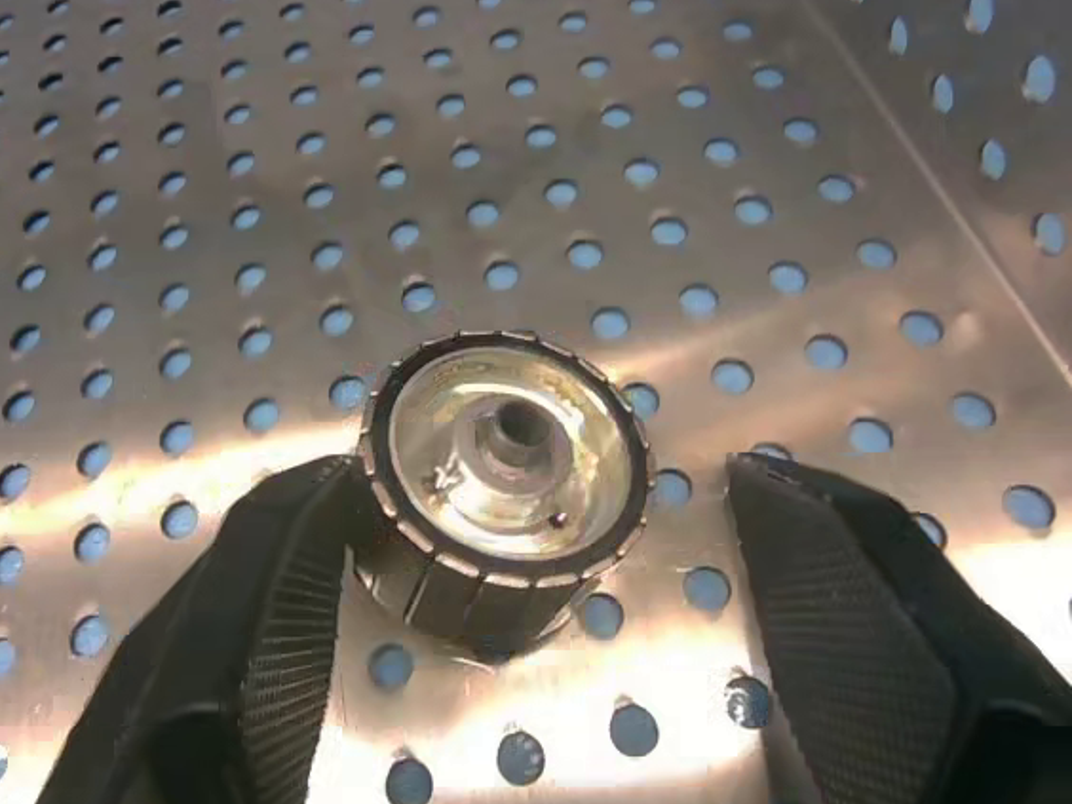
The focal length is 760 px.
How wide should I open the fingers to get around the round ridged roller?
3.4 centimetres
